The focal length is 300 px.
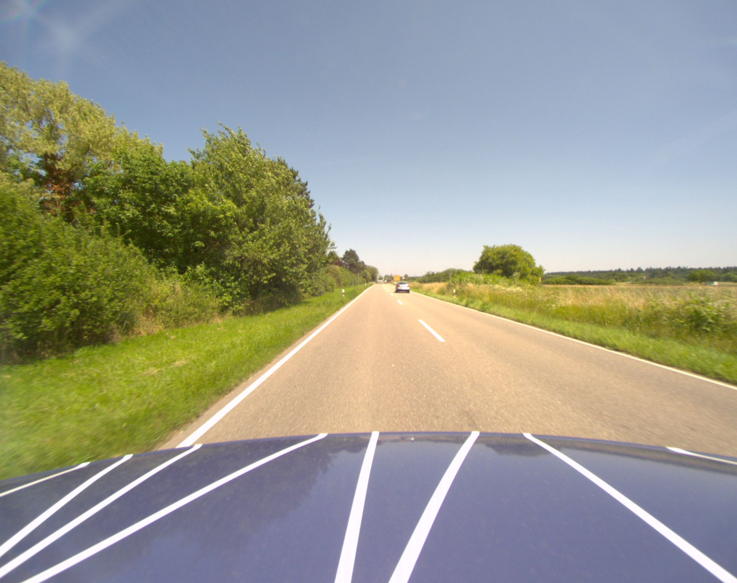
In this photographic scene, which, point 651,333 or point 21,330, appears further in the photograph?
point 651,333

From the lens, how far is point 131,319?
939cm

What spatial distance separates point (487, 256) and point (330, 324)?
27768 millimetres

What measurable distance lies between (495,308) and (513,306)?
2363 millimetres

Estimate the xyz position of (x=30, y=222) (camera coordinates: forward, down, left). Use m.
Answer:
(6.51, -1.48, 7.26)

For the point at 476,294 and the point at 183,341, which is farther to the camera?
the point at 476,294

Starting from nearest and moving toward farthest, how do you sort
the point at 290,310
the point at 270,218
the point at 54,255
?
1. the point at 54,255
2. the point at 270,218
3. the point at 290,310

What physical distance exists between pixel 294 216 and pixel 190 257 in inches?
295

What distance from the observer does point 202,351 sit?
7.57 metres

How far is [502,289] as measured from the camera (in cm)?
2383

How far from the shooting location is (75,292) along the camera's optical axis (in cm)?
767

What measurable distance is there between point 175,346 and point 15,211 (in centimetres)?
449

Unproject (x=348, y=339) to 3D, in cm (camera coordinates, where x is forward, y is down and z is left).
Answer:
(861, 137, 57)

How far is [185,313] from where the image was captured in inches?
464

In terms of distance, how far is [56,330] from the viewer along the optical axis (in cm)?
663

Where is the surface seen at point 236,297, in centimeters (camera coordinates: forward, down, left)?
(1525, 28, 668)

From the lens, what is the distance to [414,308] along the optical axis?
17.5 m

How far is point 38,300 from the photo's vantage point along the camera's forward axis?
6.34 metres

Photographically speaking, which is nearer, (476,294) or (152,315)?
(152,315)

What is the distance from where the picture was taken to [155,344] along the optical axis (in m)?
8.99

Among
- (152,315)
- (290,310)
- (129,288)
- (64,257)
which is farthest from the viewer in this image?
(290,310)

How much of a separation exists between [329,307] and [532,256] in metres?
27.2

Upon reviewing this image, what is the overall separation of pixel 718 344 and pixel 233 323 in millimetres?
15772
